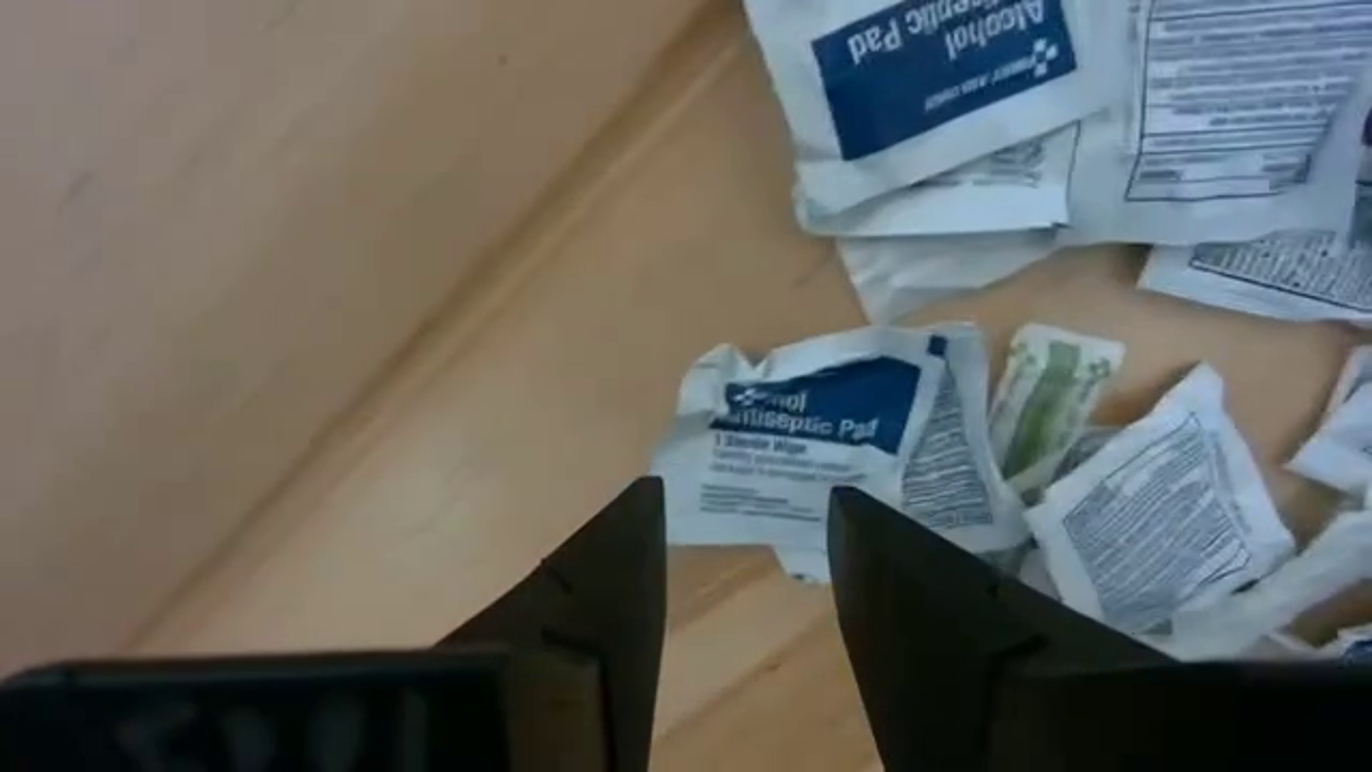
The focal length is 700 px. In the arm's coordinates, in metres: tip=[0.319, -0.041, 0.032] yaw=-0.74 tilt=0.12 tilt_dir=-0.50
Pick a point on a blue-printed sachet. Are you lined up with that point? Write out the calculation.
Blue-printed sachet: pixel (826, 419)
Going straight down, the gripper lands at: (734, 460)
Error right in the picture ≈ 0.017 m
Error up in the picture ≈ 0.008 m
Picture right, in the arm's axes = (cos(yaw), sin(yaw)) = (cos(-0.74), sin(-0.74)) = (0.738, -0.674)
Picture up, in the arm's axes = (-sin(yaw), cos(yaw)) = (0.674, 0.738)
Move = error right × picture right + error up × picture up = 0.017 × (0.738, -0.674) + 0.008 × (0.674, 0.738) = (0.018, -0.006) m
New position = tip + move = (0.319, -0.041) + (0.018, -0.006) = (0.337, -0.047) m
Distance to move = √(0.018² + (-0.006)²) = 0.019 m
Lined up (within 0.02 m)? 0.019 < 0.02, so yes
